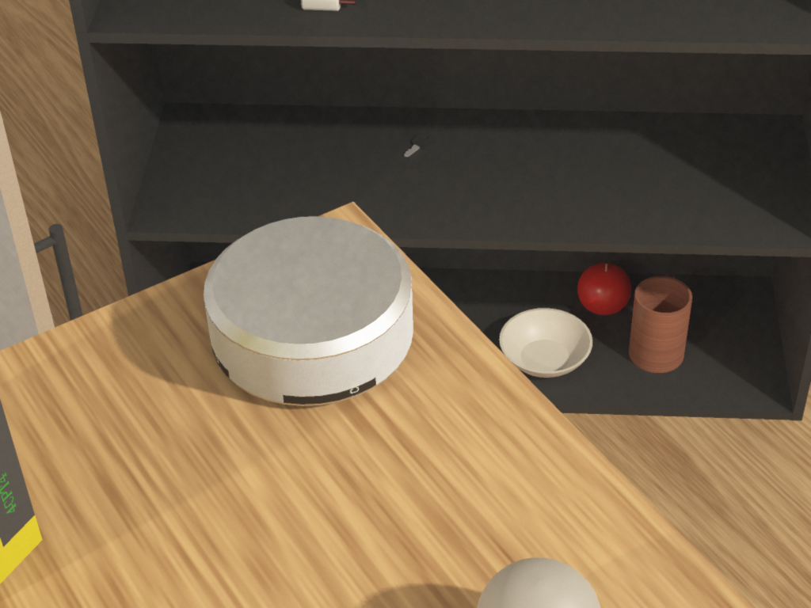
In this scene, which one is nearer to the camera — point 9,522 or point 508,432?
point 9,522

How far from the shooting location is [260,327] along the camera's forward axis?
1.992 feet

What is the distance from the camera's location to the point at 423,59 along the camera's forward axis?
1.753m

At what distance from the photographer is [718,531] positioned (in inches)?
65.68

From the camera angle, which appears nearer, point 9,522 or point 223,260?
point 9,522

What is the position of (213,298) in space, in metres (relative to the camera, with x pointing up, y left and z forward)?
(0.002, 0.077, 0.620)

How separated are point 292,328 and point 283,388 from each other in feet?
0.081

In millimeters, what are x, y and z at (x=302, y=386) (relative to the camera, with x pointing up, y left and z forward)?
(-33, 41, 610)

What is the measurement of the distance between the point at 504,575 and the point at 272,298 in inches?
6.50

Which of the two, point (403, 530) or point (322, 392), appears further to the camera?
point (322, 392)

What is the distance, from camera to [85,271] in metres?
2.000

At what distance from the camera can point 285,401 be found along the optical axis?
0.618 meters

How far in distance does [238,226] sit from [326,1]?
28.7 centimetres

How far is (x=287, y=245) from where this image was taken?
0.642m

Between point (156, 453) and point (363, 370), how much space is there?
0.088 meters

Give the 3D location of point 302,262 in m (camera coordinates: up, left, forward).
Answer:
(0.017, 0.043, 0.634)

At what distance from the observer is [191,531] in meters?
0.578

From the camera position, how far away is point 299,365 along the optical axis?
0.602 m

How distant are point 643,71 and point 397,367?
1.181 metres

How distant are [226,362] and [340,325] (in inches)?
2.05

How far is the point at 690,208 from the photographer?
5.430 ft
